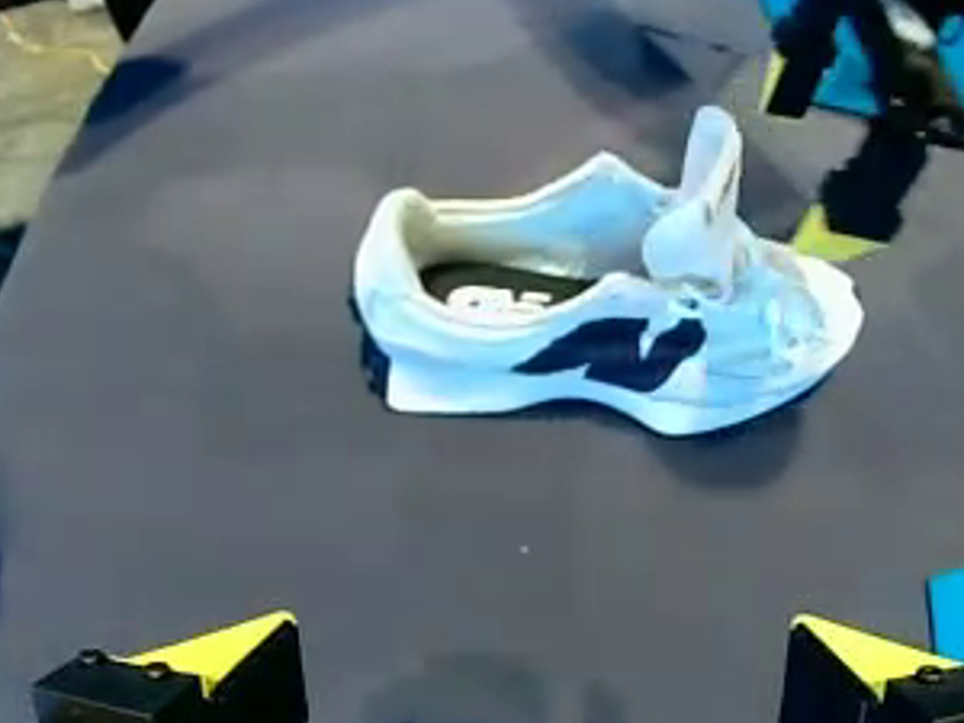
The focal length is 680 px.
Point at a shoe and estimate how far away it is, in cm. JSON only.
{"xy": [612, 290], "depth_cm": 30.6}
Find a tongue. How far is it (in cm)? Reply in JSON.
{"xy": [689, 249], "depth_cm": 30.5}
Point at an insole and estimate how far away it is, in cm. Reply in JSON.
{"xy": [461, 284], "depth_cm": 36.5}
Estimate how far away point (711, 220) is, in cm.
29.8
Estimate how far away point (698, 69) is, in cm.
53.6
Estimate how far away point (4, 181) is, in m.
1.37
